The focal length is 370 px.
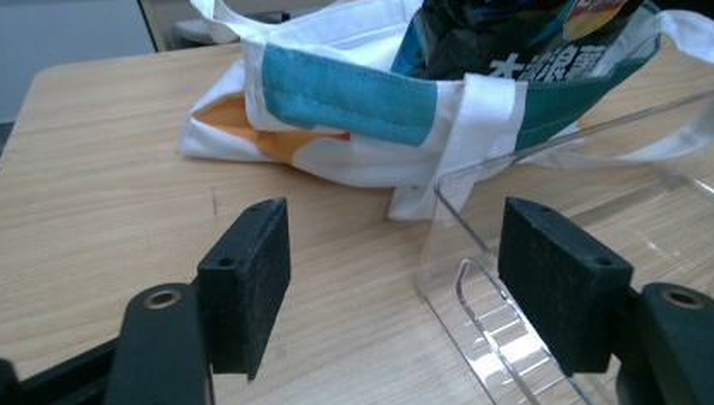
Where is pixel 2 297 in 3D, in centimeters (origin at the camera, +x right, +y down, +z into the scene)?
(-20.0, 5.4, 20.9)

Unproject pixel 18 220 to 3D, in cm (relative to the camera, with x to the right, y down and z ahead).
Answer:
(-22.9, 1.2, 25.0)

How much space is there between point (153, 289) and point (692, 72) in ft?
1.988

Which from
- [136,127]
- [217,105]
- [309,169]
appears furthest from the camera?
[136,127]

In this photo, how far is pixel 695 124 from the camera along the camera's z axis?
0.889ft

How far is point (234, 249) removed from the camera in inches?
2.97

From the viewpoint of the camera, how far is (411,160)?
208 mm

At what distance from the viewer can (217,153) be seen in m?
0.291

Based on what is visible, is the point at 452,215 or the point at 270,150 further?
the point at 270,150

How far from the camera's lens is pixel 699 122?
0.885 feet

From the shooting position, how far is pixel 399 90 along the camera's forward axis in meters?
0.175

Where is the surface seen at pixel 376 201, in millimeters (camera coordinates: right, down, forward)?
(14, -1, 272)

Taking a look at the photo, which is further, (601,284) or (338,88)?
(338,88)

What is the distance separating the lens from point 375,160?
0.715ft

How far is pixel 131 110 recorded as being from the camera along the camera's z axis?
13.72 inches

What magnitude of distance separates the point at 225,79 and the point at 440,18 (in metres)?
0.163

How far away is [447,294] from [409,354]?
42 mm

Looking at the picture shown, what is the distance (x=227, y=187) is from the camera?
27.7cm

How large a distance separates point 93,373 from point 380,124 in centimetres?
15.2

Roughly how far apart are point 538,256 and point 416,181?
0.142 m

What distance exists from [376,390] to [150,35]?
1397mm

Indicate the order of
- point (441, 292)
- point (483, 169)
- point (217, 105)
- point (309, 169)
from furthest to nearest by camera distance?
point (217, 105) → point (309, 169) → point (441, 292) → point (483, 169)

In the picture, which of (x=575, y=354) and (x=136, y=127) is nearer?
(x=575, y=354)
